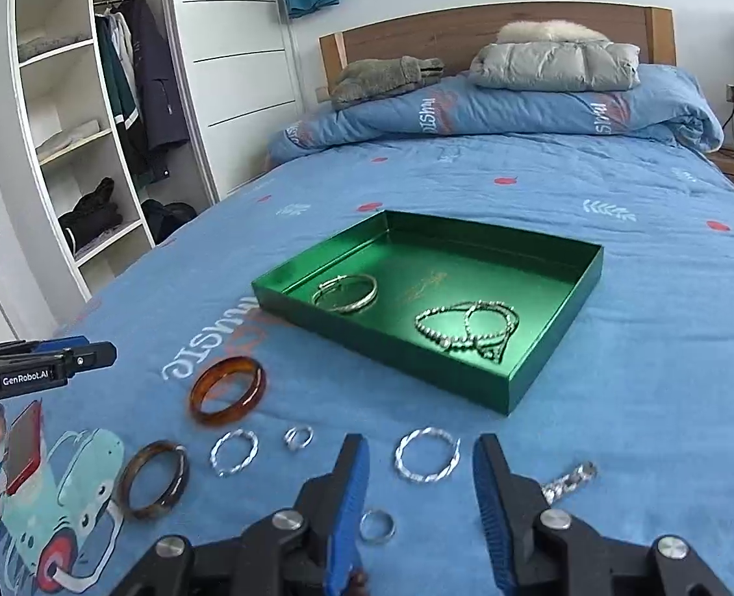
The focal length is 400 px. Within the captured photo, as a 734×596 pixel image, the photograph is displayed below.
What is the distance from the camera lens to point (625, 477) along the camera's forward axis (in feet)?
0.572

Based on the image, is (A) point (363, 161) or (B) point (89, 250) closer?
(A) point (363, 161)

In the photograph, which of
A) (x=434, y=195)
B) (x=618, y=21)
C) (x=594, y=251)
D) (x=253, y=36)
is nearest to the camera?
(x=594, y=251)

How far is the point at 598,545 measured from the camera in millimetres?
56

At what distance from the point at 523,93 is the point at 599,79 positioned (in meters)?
0.242

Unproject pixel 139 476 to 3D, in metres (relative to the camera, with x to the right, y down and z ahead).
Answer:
(-0.192, 0.137, 0.264)

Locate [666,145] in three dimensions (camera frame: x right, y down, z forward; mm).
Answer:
(856, -486, 871)

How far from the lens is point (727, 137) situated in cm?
106.1

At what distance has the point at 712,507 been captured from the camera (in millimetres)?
134

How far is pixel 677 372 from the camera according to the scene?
0.226 m

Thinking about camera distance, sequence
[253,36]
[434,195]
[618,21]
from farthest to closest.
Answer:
[253,36] → [618,21] → [434,195]

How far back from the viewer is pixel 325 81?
182.7cm

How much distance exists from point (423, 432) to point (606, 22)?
1698mm

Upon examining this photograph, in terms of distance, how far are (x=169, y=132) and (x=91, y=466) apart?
4.597 feet

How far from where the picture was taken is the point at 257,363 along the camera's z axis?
33.5 cm

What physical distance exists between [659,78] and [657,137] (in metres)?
0.245

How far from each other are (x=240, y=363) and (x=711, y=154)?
155.9 cm

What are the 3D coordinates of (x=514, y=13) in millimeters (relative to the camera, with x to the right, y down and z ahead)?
(540, -1187, 1240)

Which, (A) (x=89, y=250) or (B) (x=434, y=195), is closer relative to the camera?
(B) (x=434, y=195)

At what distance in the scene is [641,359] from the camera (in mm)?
248

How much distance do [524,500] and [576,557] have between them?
0.021m

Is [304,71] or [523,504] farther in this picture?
[304,71]

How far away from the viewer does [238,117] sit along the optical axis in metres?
1.583
